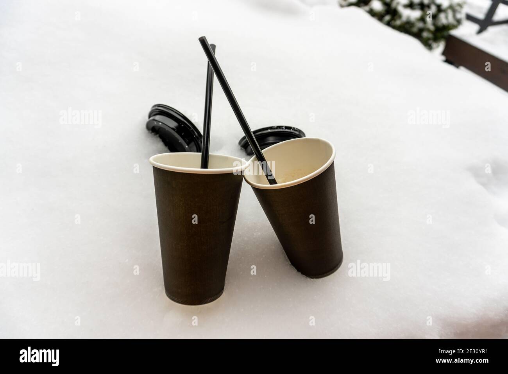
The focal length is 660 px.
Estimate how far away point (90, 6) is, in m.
0.855
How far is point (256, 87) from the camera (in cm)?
82.1
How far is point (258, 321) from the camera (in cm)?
63.2
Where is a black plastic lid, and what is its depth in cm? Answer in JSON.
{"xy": [271, 137], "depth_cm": 73.0}
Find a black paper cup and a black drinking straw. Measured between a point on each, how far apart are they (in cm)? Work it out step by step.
Black paper cup: pixel (195, 222), depth: about 59.1 cm
Black drinking straw: pixel (237, 109), depth: about 59.5 cm
Offset across the image: about 10.7 cm
Depth offset = 59.5 - 59.1 = 0.4 cm
Total distance = sqrt(offset across the image^2 + depth offset^2) = sqrt(10.7^2 + 0.4^2) = 10.7 cm
